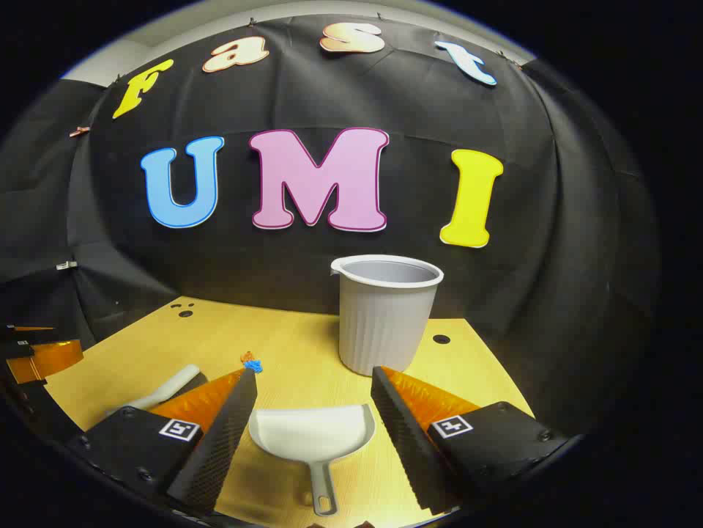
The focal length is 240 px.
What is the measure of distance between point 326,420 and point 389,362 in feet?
0.581

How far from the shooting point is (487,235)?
1.943ft

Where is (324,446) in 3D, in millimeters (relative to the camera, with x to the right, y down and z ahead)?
(-25, 315, 254)

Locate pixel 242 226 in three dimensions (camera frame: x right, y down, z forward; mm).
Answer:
(-296, -121, 587)

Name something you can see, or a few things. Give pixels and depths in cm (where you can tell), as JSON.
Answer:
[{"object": "ribbed grey garbage bin", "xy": [384, 314], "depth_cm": 39.4}, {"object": "trash", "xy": [253, 364]}, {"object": "white dustpan", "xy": [314, 438], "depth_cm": 26.8}, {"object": "broom", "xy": [164, 392], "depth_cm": 24.3}]

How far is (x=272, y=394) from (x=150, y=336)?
1.370 ft

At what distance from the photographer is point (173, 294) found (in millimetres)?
690

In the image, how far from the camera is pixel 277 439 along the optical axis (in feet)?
0.831

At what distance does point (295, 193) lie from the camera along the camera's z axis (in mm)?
555

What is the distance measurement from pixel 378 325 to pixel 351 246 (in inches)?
11.02

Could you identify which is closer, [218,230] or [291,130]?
[291,130]

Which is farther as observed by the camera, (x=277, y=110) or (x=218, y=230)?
(x=218, y=230)

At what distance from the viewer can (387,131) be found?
495 mm

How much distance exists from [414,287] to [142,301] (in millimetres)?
911

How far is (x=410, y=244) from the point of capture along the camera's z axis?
0.611m

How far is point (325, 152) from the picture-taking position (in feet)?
1.692

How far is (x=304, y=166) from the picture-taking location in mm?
528

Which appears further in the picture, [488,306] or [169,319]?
[488,306]
